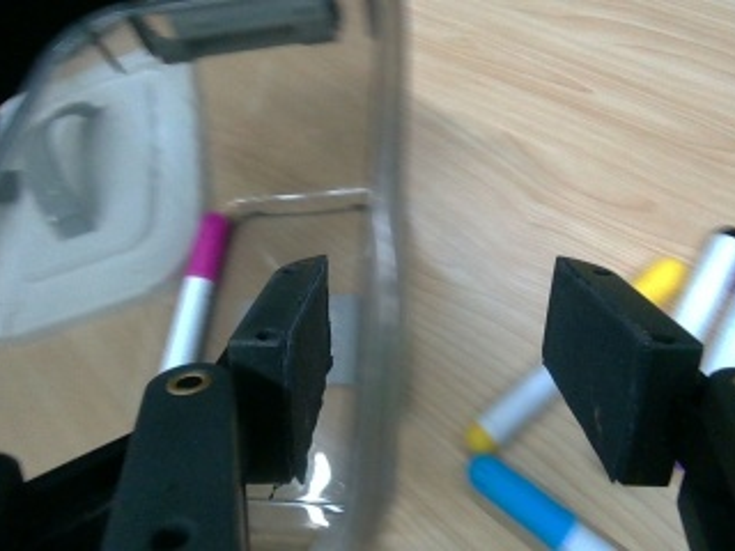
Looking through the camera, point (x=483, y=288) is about 0.267 m away.
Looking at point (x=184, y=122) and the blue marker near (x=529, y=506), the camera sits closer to the blue marker near (x=529, y=506).
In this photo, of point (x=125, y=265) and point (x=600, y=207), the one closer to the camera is point (x=600, y=207).
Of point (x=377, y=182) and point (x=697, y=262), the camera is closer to point (x=377, y=182).
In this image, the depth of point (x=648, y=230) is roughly 0.261 m.
